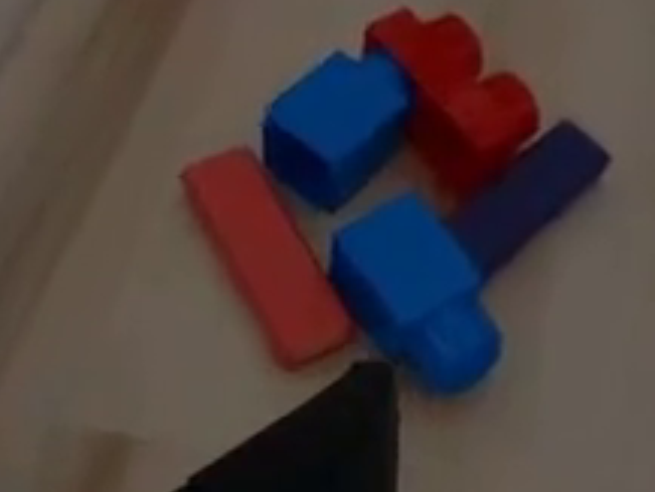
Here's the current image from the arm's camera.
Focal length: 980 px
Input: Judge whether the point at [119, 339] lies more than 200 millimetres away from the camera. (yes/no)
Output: yes
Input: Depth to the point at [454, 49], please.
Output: 348 millimetres
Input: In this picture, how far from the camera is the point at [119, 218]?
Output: 342 millimetres
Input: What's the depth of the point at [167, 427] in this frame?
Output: 307 millimetres
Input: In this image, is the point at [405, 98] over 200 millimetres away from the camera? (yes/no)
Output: yes
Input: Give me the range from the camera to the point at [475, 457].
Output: 305 millimetres
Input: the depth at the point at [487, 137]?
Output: 328 millimetres
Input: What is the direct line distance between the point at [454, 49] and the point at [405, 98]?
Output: 31 millimetres
